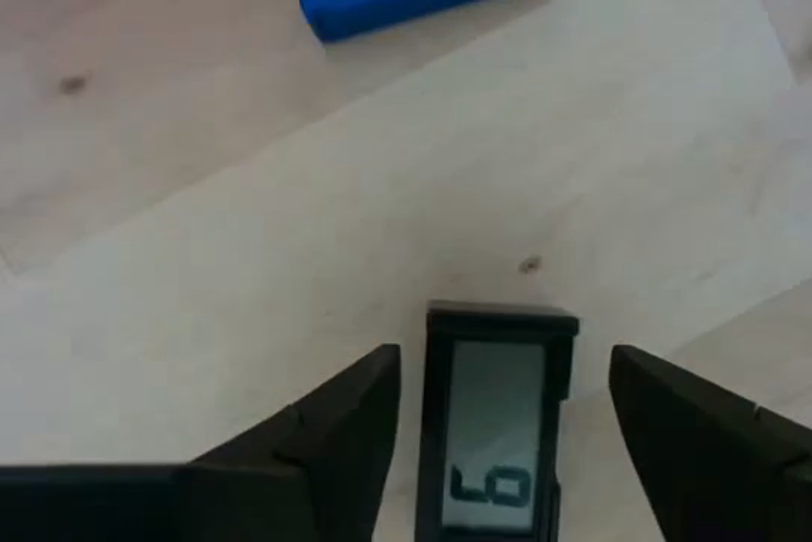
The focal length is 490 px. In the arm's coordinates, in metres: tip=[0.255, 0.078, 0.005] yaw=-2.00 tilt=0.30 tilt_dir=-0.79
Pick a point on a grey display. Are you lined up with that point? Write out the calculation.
Grey display: at (493, 429)
Spot straight below the gripper: (504, 361)
Gap right in the picture ≈ -0.004 m
Gap up in the picture ≈ -0.014 m
Picture right, in the arm's axes = (cos(yaw), sin(yaw)) = (cos(-2.00), sin(-2.00)) = (-0.416, -0.909)
Picture up, in the arm's axes = (-sin(yaw), cos(yaw)) = (0.909, -0.416)
Move = gap right * picture right + gap up * picture up = -0.004 * (-0.416, -0.909) + (-0.014) * (0.909, -0.416) = (-0.011, 0.009) m
New position = tip + move = (0.255, 0.078) + (-0.011, 0.009) = (0.244, 0.087) m
Length of the move = sqrt((-0.011)^2 + 0.009^2) = 0.014 m
Lined up (within 0.02 m)? 0.014 < 0.02, so yes
